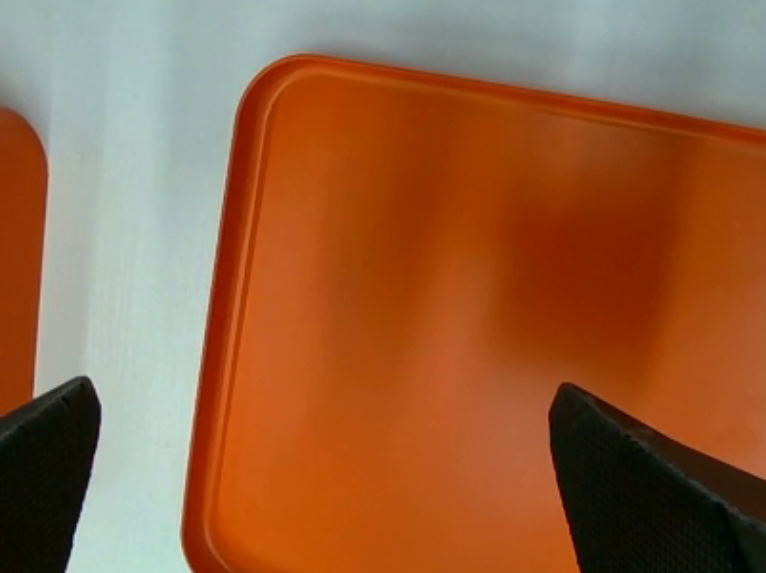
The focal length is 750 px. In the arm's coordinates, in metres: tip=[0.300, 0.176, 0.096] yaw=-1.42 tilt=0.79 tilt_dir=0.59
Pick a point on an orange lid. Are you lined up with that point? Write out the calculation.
Orange lid: pixel (449, 249)
Where the gripper would land, going straight down: (431, 328)
Gap right in the image ≈ 0.005 m
Gap up in the image ≈ 0.025 m
Image right, in the arm's axes = (cos(yaw), sin(yaw)) = (cos(-1.42), sin(-1.42)) = (0.150, -0.989)
Image up, in the arm's axes = (-sin(yaw), cos(yaw)) = (0.989, 0.150)
Move = gap right * image right + gap up * image up = 0.005 * (0.150, -0.989) + 0.025 * (0.989, 0.150) = (0.025, -0.001) m
Target = tip + move = (0.300, 0.176) + (0.025, -0.001) = (0.325, 0.175) m
Length of the move = sqrt(0.025^2 + (-0.001)^2) = 0.025 m
Lined up (within 0.02 m)? 0.025 >= 0.02, so no
